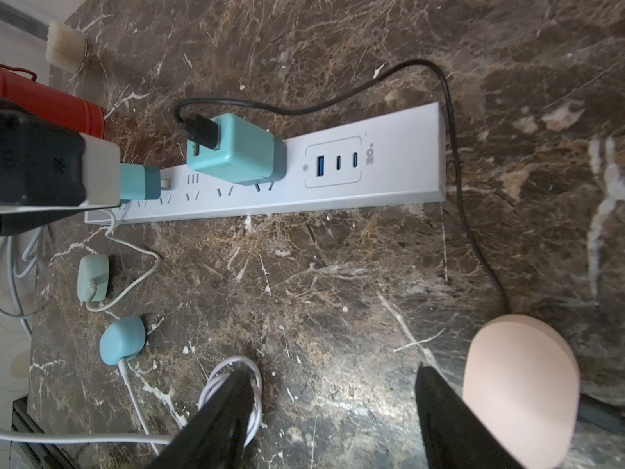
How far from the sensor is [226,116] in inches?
5.66

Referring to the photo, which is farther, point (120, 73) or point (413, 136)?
point (120, 73)

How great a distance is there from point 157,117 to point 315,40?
23.1 cm

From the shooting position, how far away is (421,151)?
130mm

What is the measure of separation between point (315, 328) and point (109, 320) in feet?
1.11

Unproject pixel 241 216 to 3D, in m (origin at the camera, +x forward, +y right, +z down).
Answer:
(0.247, -0.064, -0.016)

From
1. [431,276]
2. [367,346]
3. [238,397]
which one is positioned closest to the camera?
[238,397]

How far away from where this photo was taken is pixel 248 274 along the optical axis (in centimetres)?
23.9

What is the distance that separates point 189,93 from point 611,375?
39.1 cm

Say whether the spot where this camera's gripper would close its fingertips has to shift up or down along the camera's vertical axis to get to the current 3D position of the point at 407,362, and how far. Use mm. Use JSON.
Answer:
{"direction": "down", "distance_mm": 24}

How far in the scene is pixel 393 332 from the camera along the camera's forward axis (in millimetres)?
165

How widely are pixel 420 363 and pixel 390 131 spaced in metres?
0.13

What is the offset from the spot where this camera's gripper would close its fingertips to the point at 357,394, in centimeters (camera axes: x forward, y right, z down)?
(8.2, 2.3, 5.1)

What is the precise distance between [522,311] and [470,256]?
0.04 metres

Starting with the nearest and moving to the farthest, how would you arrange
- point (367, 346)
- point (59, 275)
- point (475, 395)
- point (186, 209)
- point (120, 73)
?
point (475, 395) → point (367, 346) → point (186, 209) → point (120, 73) → point (59, 275)

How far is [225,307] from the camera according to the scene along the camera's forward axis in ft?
0.83

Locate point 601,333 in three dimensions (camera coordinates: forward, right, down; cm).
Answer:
(11.1, 13.4, 4.3)

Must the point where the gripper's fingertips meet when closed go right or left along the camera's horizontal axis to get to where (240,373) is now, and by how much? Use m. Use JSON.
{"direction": "left", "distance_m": 0.032}

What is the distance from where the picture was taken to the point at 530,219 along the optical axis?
12.7cm

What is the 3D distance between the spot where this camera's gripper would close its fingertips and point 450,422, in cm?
4.0

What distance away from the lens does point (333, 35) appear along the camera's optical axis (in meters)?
0.20

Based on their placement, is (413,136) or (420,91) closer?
(413,136)

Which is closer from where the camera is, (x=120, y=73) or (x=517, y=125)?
(x=517, y=125)

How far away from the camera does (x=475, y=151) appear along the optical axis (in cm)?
14.3

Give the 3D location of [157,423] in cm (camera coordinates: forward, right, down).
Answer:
(30.9, -17.1, 19.7)

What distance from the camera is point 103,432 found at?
38.0 cm

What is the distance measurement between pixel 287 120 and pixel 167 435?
0.33 meters
